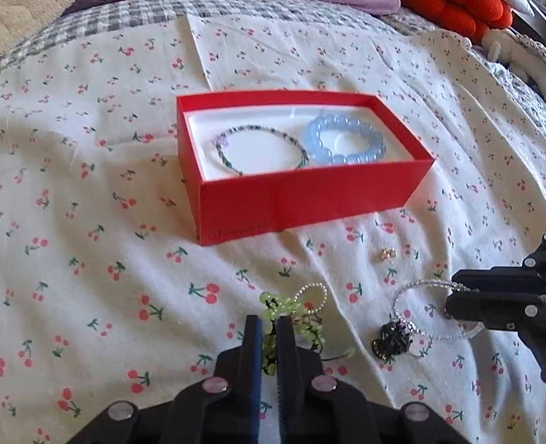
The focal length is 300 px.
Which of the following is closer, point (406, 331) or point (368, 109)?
point (406, 331)

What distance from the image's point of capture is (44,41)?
0.889ft

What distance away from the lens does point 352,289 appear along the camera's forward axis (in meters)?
0.19

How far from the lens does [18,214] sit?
0.562ft

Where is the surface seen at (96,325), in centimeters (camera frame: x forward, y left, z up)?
(14.5, 10.1, -5.7)

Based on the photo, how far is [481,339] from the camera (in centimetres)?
18.2

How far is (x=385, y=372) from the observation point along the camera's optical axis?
0.536 feet

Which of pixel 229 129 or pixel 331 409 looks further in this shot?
pixel 229 129

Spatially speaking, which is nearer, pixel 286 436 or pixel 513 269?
pixel 286 436

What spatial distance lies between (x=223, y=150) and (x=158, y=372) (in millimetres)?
141

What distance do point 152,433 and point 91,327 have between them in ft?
0.37

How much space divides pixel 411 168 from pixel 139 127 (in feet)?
0.73

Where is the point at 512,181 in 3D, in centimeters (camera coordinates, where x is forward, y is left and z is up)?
(30.4, -31.2, 6.1)

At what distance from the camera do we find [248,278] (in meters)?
0.19

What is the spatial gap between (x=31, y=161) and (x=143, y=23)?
0.769 feet

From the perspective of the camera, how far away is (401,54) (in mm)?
422

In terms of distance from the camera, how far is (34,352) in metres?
0.13

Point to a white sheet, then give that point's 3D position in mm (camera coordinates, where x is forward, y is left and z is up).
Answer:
[33, 284], at (148, 154, -36)
